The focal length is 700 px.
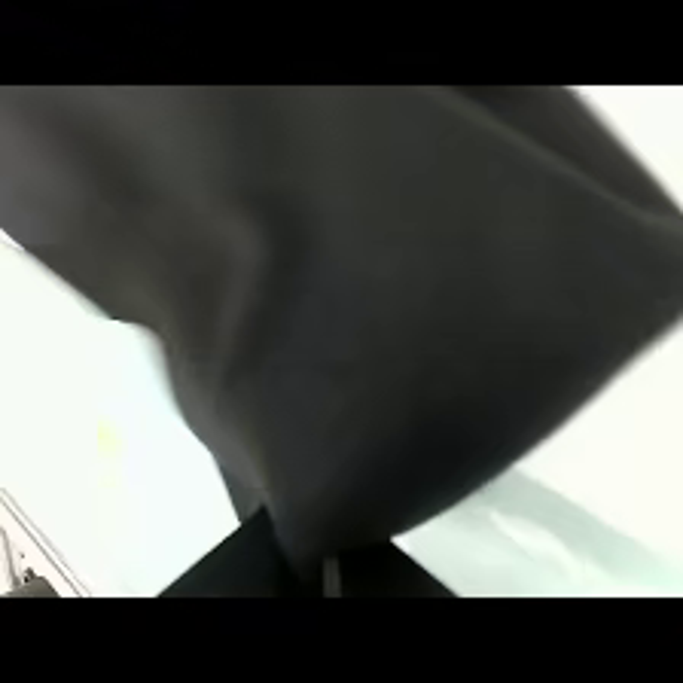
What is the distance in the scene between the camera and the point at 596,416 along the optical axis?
181 mm

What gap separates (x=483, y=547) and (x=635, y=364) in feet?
0.264

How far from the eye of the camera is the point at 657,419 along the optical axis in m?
0.167

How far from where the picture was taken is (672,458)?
0.167 metres

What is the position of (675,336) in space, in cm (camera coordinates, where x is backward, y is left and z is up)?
(-16.9, -9.1, 1.0)

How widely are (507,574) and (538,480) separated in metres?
0.040

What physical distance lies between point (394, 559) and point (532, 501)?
7.5 centimetres

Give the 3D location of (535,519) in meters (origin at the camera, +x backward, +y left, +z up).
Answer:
(-0.206, -0.070, -0.041)

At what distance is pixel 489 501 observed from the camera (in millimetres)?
228

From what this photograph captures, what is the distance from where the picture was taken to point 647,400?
167 mm

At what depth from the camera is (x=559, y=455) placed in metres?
0.192

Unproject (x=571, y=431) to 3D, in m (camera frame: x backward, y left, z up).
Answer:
(-0.198, -0.078, -0.015)

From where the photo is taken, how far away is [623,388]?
182 millimetres

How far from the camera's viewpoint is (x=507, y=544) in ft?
0.715

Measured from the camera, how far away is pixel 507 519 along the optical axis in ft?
0.704
